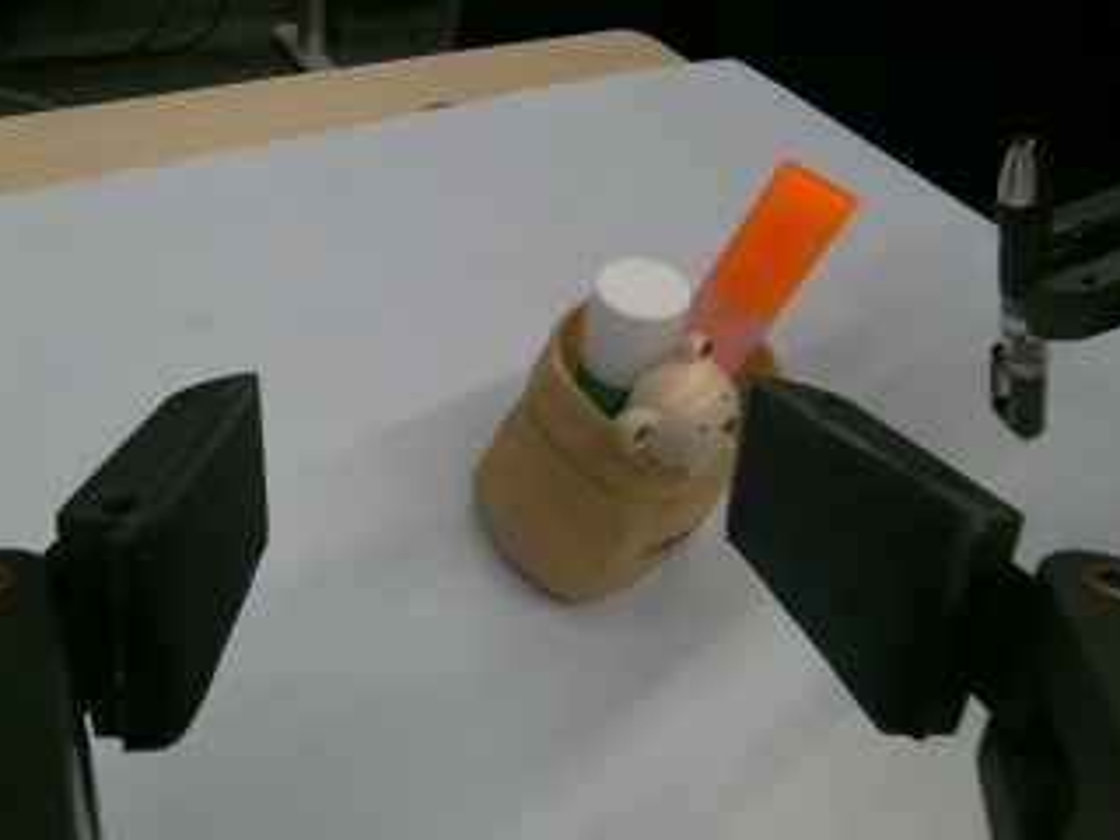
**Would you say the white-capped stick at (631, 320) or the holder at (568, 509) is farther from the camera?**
holder

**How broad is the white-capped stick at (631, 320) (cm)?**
2.4

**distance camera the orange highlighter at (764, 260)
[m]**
0.219

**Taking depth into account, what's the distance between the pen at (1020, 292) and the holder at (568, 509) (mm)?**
139

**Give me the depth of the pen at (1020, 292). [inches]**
8.2

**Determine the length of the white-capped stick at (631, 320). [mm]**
41

